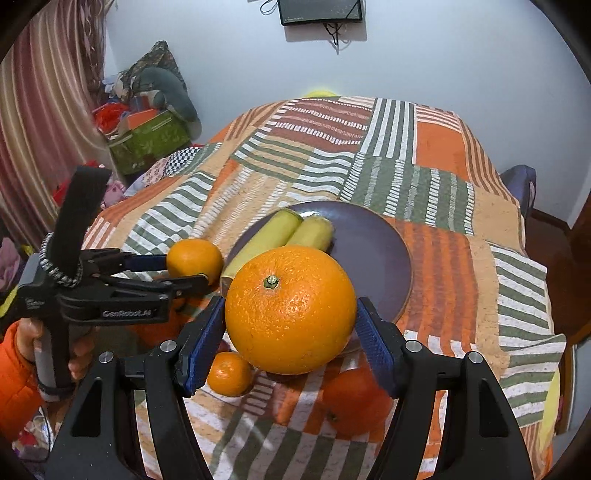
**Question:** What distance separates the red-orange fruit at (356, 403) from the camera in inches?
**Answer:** 4.2 inches

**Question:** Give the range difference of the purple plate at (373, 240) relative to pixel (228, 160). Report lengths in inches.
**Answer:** -4.6 inches

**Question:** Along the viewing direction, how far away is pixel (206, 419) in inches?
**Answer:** 5.2 inches

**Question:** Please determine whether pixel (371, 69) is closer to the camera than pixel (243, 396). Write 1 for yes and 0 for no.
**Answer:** 0

